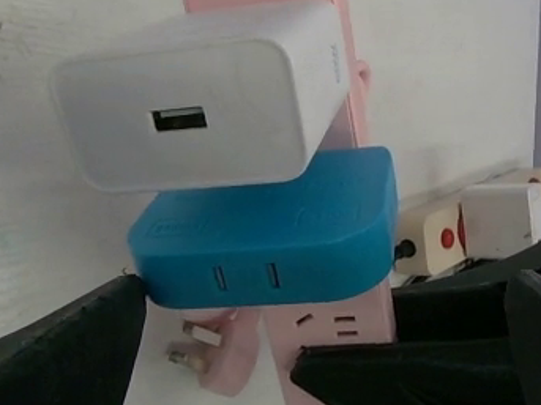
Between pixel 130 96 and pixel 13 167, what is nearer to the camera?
pixel 130 96

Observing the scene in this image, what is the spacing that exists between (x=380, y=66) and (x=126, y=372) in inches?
12.77

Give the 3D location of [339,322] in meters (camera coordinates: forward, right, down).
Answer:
(0.215, 0.025, 0.042)

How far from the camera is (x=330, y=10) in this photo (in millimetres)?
162

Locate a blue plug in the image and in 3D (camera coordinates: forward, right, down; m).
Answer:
(264, 230), at (0.144, -0.001, 0.006)

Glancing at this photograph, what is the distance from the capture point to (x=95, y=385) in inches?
4.92

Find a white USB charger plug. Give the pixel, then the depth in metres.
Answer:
(210,96), 0.123 metres

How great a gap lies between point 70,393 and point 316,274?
54mm

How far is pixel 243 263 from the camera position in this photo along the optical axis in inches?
5.58

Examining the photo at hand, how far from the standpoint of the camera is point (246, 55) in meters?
0.118

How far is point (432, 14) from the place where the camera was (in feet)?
1.511

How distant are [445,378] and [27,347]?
0.140m

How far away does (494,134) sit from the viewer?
56.3 centimetres

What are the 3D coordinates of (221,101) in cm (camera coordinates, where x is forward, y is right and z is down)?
(12.3, -0.9, -2.0)

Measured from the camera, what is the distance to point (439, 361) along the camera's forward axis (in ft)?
0.651

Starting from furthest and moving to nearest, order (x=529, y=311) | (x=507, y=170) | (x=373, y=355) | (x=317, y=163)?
(x=507, y=170)
(x=373, y=355)
(x=317, y=163)
(x=529, y=311)

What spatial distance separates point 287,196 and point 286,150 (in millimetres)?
33

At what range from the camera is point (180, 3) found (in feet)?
0.968

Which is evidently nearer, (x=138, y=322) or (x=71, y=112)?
(x=71, y=112)
